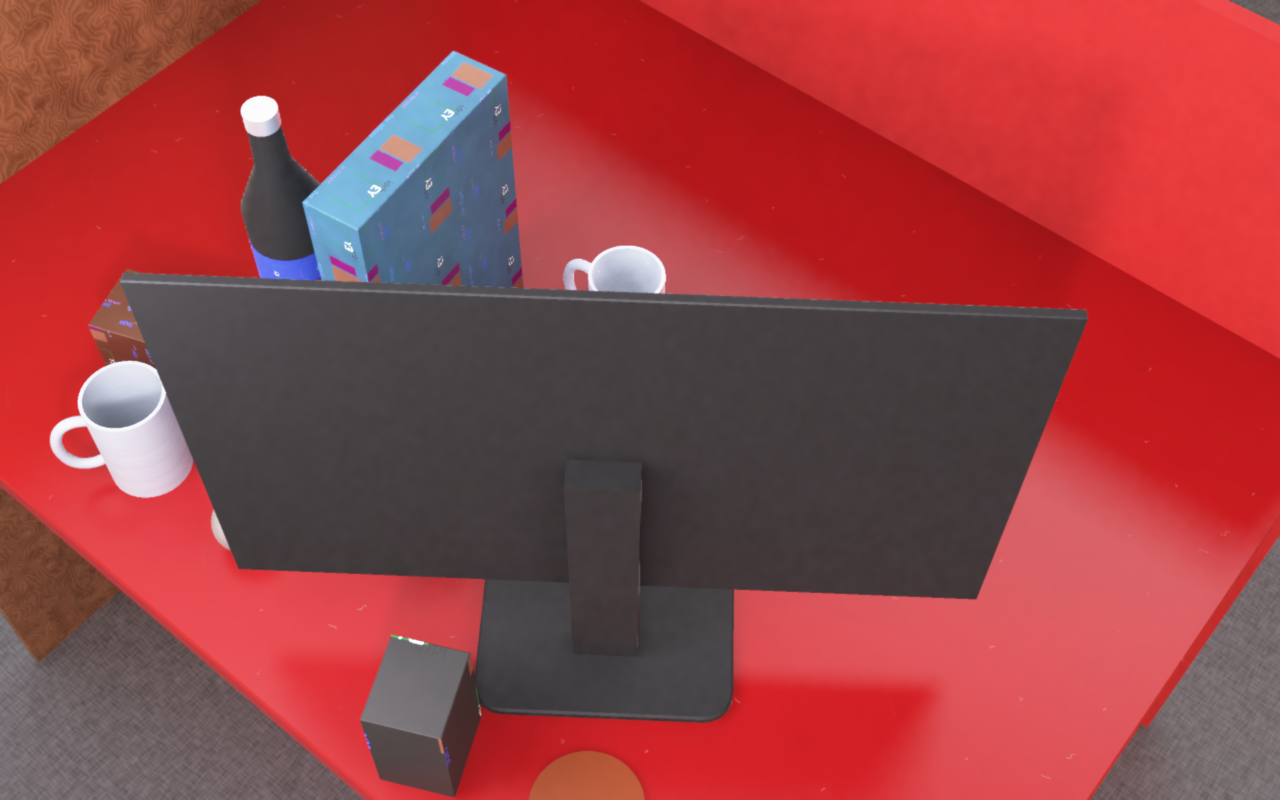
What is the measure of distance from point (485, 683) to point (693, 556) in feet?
0.729

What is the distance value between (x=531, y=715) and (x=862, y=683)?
28.3 centimetres

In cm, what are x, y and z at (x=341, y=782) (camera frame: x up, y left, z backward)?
(-50.9, 39.7, -209.5)

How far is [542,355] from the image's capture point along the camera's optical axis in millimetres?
1041

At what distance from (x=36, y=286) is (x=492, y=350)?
0.752 meters

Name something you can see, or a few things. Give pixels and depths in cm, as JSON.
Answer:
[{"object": "mug", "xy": [136, 448], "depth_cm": 138.1}]

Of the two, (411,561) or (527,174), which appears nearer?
(411,561)

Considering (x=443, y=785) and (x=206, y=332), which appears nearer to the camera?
(x=206, y=332)

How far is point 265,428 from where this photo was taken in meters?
1.127

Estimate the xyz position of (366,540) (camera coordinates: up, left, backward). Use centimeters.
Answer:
(-11.2, 21.8, -125.5)

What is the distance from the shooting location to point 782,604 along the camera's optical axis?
139.0 centimetres

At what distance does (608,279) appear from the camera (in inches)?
59.43

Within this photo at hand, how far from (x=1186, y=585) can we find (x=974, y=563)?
0.906 ft

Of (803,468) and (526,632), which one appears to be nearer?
(803,468)

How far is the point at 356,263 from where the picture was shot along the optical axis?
128.6 cm

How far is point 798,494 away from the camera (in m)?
1.172

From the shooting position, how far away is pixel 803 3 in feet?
5.450

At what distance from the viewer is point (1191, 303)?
5.181 feet
